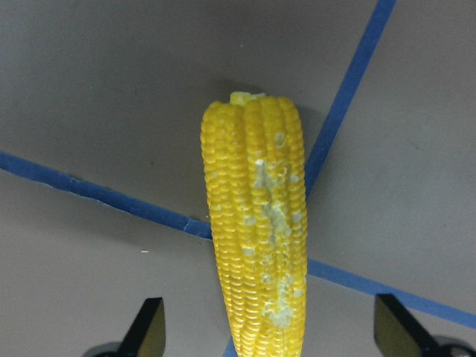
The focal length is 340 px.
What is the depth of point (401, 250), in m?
0.23
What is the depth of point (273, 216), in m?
0.17
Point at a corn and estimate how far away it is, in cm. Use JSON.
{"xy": [251, 134], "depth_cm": 15.6}
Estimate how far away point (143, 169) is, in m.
0.20
